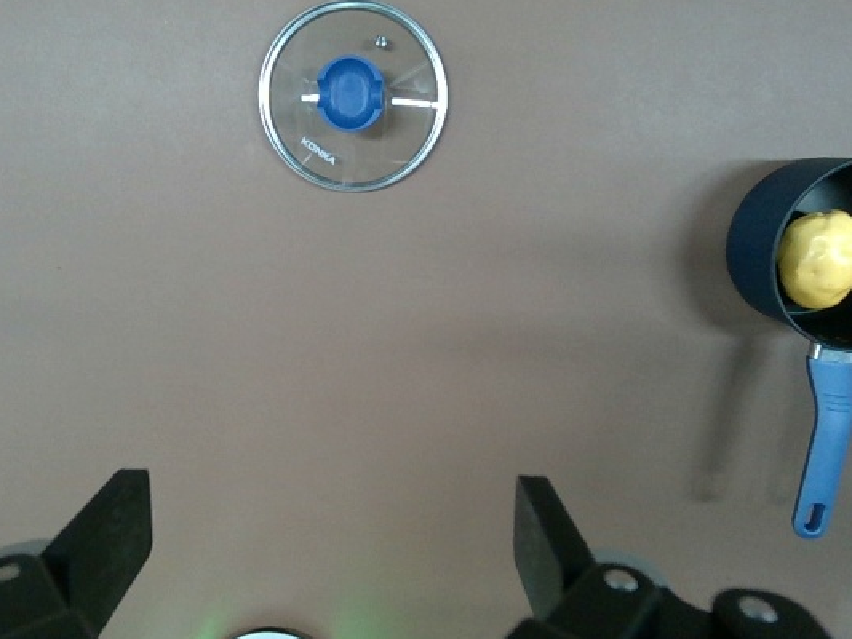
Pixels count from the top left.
- How wide is the lid at x=352, y=90 from the gripper's point of view?
A) 0.173m
B) 0.122m
- A
- What's the straight distance from the yellow potato at x=820, y=254 over to the lid at x=352, y=90?
A) 0.431m
B) 0.258m
- A
